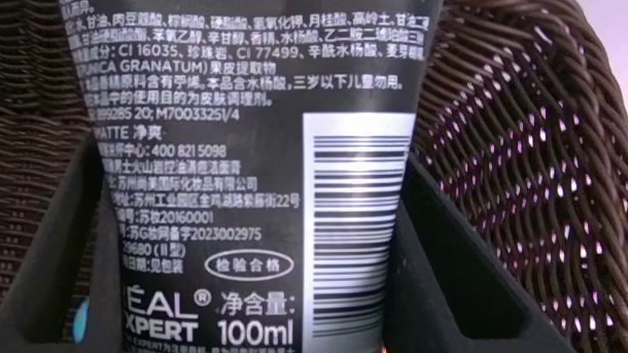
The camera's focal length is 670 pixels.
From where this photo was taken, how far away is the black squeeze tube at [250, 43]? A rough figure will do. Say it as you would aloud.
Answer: Ten centimetres.
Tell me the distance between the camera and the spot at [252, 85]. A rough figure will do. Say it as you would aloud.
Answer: Ten centimetres.
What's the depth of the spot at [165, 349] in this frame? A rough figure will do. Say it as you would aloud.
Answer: Eleven centimetres.
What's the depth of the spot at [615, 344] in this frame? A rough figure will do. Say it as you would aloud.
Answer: Twenty-two centimetres.
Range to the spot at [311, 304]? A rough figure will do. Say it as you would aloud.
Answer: Eleven centimetres.
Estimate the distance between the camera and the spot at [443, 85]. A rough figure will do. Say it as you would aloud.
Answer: Twenty-nine centimetres.
